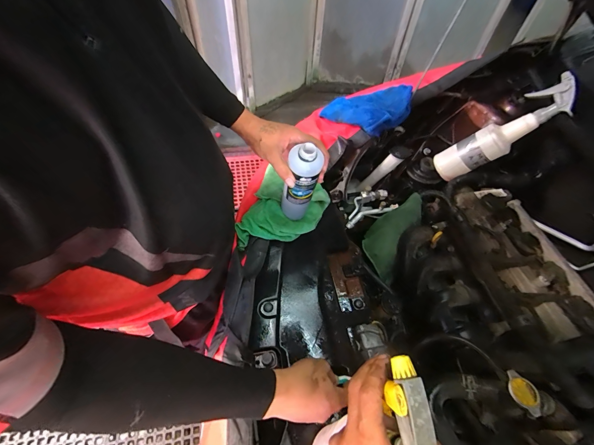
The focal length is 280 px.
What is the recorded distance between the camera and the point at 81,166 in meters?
0.20

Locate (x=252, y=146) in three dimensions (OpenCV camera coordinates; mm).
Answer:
(-77, -132, 491)

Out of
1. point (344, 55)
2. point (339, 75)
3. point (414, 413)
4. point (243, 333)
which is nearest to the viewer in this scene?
point (414, 413)

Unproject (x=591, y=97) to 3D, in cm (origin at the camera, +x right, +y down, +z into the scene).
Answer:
(61.6, -26.2, 60.0)

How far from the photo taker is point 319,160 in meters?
0.48

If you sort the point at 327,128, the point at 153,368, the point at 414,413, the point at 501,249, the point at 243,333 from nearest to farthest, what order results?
the point at 414,413 → the point at 153,368 → the point at 243,333 → the point at 501,249 → the point at 327,128

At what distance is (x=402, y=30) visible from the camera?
1918mm

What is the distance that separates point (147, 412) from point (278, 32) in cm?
205.2

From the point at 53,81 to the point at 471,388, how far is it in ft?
2.13

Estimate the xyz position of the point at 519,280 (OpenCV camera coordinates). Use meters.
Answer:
(0.473, 0.123, 0.600)

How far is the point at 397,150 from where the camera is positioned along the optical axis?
793 mm

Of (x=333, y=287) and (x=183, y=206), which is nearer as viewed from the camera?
(x=183, y=206)

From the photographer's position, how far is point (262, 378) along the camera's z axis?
1.133 ft

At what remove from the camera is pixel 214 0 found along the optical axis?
1.48m

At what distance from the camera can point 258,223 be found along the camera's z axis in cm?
59.8

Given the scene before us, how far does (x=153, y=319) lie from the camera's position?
1.350 ft

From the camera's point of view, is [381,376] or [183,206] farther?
[183,206]

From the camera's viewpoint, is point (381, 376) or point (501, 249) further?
point (501, 249)

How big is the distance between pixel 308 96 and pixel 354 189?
1734mm

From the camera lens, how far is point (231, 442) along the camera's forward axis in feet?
1.32

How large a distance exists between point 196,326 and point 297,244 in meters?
0.26

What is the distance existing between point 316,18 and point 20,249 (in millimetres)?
2156

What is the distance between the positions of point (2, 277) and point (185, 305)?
10.98 inches
